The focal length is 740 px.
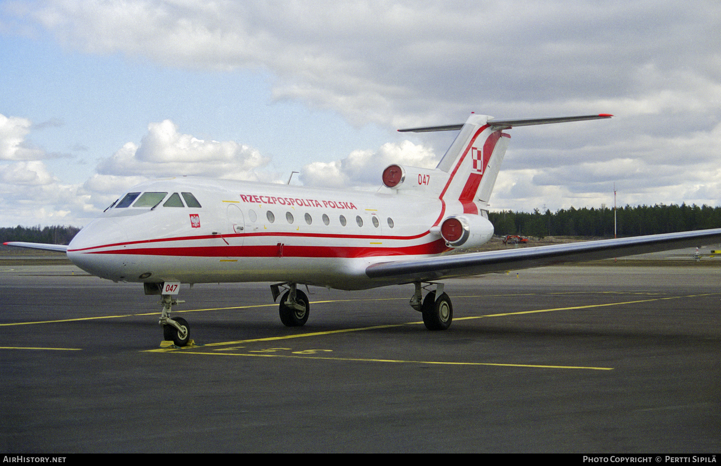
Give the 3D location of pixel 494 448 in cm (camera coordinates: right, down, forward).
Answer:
(111, 178, 612)

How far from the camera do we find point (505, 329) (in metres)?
17.0

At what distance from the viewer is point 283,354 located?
1264cm

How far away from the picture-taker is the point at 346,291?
35188 millimetres

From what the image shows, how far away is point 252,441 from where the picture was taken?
6430 mm

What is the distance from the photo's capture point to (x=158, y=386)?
9.38m

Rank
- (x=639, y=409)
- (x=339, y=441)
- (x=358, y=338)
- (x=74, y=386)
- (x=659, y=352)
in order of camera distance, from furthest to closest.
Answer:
(x=358, y=338) > (x=659, y=352) > (x=74, y=386) > (x=639, y=409) > (x=339, y=441)

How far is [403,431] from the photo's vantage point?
679cm

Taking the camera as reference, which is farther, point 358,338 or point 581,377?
point 358,338

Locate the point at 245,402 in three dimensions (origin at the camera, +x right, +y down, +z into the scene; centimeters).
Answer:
(-127, 189, 823)

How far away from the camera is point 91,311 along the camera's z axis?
74.6 ft

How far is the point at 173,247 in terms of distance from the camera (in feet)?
44.8

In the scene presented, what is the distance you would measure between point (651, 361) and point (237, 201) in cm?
839

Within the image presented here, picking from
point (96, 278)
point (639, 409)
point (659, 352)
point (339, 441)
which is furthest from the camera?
point (96, 278)

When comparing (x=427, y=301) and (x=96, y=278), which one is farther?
(x=96, y=278)

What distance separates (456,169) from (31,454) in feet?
55.1

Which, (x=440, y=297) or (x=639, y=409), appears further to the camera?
(x=440, y=297)

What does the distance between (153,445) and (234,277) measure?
894 centimetres

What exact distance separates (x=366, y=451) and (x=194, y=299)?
77.1ft

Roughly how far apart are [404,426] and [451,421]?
0.52 metres

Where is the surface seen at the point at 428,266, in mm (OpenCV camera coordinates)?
(1477, 731, 16219)

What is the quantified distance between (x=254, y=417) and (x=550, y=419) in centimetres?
293

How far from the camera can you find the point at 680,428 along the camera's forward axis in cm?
677
